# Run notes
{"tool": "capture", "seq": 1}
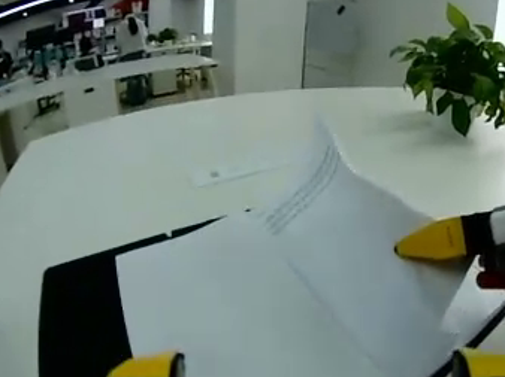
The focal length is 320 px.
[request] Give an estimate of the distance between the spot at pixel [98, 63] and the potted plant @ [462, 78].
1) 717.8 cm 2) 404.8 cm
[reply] 2)
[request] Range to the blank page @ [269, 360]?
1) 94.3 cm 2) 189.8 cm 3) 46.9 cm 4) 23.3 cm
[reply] 4)
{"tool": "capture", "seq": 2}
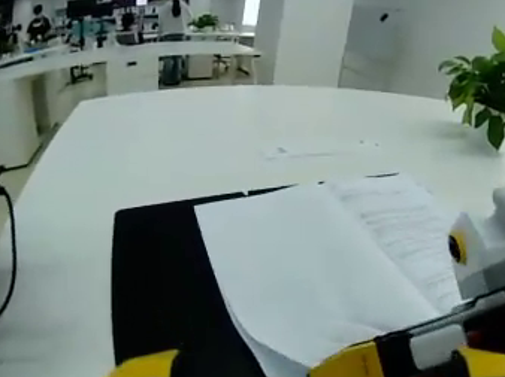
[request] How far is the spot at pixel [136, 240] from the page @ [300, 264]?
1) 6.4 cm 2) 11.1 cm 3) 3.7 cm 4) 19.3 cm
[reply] 4)
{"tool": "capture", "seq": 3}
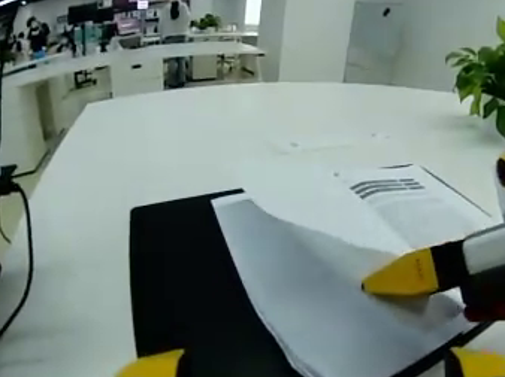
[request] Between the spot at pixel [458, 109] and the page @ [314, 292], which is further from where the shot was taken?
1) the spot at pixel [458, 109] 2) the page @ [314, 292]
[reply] 1)
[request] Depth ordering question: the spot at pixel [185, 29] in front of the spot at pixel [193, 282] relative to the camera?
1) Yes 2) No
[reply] 2)
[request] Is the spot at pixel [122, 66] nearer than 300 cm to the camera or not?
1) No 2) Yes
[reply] 2)
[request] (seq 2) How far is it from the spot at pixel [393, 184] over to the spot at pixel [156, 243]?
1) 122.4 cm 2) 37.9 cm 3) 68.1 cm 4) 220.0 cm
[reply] 2)
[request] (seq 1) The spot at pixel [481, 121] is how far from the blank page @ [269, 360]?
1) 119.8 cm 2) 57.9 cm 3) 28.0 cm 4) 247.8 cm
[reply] 1)
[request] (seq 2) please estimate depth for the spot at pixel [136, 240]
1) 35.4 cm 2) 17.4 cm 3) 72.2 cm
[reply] 1)
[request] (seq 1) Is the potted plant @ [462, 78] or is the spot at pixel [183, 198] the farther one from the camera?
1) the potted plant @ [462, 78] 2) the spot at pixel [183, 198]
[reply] 1)
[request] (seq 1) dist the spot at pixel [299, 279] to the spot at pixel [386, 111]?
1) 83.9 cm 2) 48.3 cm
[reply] 1)
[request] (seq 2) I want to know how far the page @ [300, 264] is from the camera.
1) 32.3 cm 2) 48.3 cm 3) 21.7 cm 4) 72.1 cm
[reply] 1)
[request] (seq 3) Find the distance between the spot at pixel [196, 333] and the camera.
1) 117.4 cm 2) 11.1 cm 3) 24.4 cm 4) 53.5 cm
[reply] 3)
